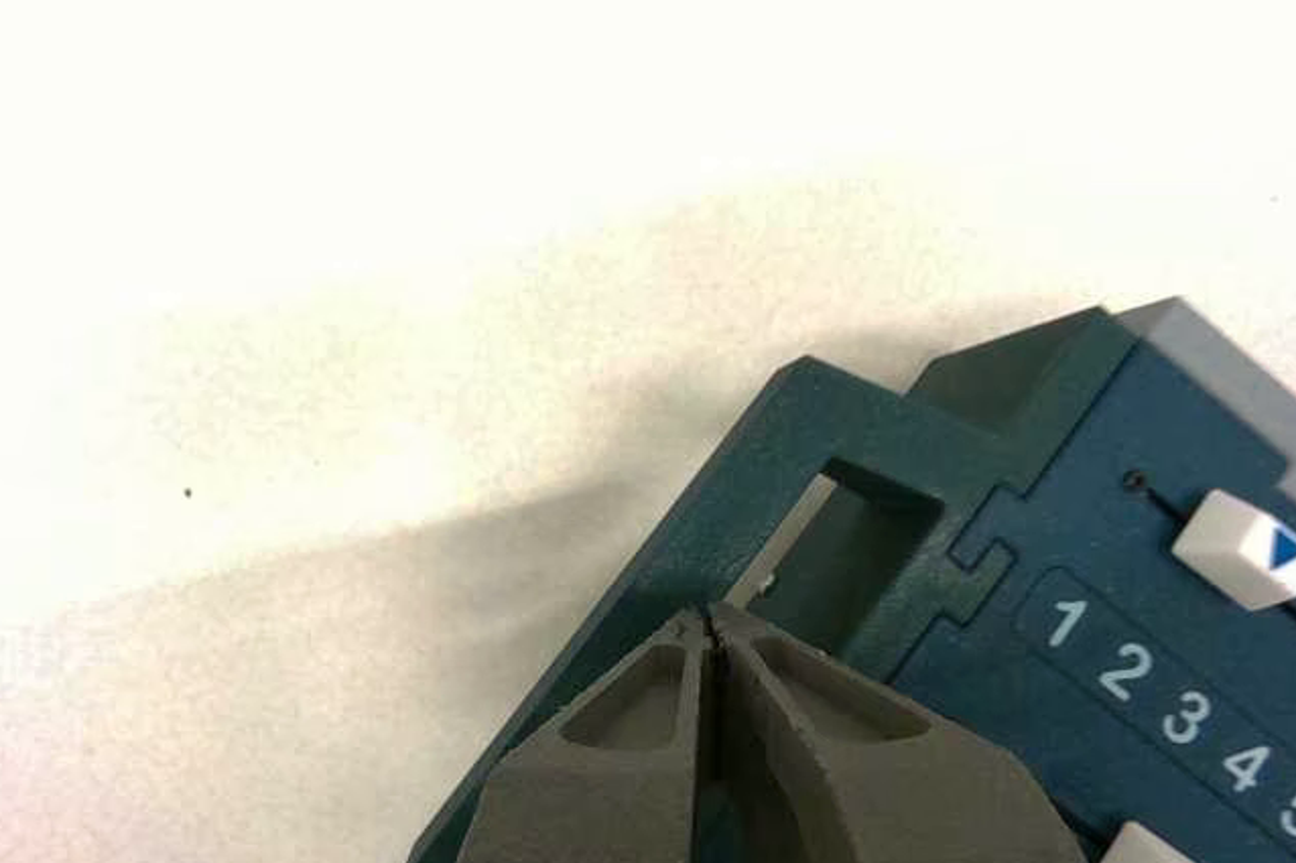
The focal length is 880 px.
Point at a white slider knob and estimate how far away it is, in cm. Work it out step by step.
Position in the image: (1248, 549)
Edge pixels: (1220, 591), (1273, 516)
Apparent size = sqrt((1273 - 1220)^2 + (591 - 516)^2) = 92 px
Physical size: about 1.6 cm
Depth = focal length * physical size / apparent size = 880 * 1.6 / 92 = 15.3 cm
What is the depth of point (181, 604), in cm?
22.2
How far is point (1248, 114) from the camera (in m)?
0.25
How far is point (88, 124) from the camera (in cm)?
21.9
